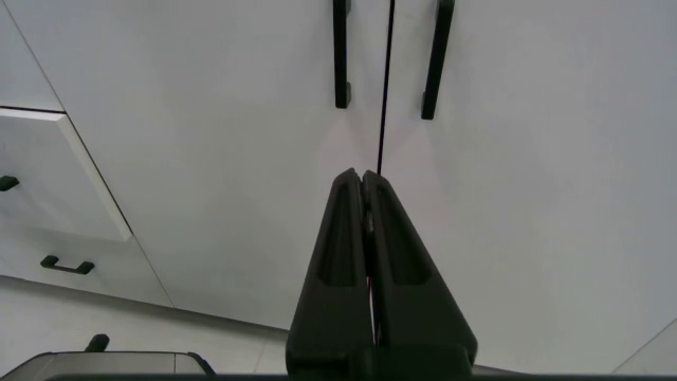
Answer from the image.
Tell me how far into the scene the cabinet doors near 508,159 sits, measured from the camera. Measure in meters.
0.325

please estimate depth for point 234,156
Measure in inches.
15.6

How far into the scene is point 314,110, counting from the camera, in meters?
0.337

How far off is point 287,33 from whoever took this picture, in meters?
0.294

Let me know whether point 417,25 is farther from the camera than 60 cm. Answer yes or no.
No

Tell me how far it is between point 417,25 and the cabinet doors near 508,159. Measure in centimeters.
15.2

